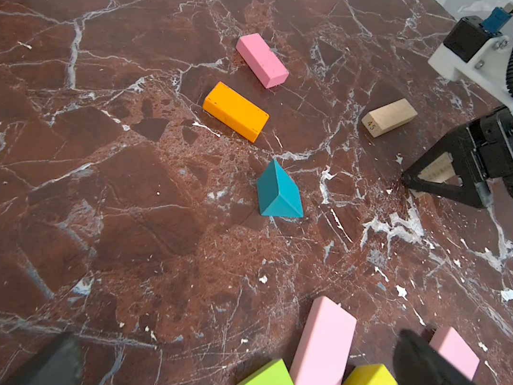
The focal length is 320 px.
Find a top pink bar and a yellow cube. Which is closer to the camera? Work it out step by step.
Top pink bar: pixel (271, 72), depth ≈ 34.1 cm
Yellow cube: pixel (226, 105), depth ≈ 29.6 cm
Comparison: 29.6 < 34.1
Answer: yellow cube
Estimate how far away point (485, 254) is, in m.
0.330
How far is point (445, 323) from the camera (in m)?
0.274
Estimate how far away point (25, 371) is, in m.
0.076
